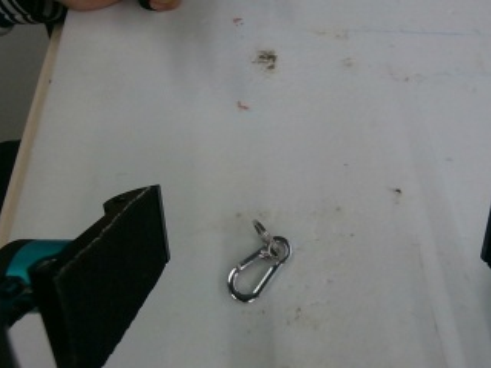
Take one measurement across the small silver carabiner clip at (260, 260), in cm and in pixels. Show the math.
Real span ≈ 4.4 cm
Opposite edges: (242, 300), (272, 236)
Span in the image = √((272 - 242)² + (300 - 236)²) = 71 px
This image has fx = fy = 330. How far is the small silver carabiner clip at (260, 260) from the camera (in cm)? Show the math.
Distance from the camera = focal length × real span / span in the image = 330 × 4.4 / 71 = 20.5 cm
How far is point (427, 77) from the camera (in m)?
0.31
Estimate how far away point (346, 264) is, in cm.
22.2
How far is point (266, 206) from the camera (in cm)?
23.3
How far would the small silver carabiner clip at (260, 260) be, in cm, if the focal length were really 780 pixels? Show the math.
Distance from the camera = focal length × real span / span in the image = 780 × 4.4 / 71 = 48.3 cm
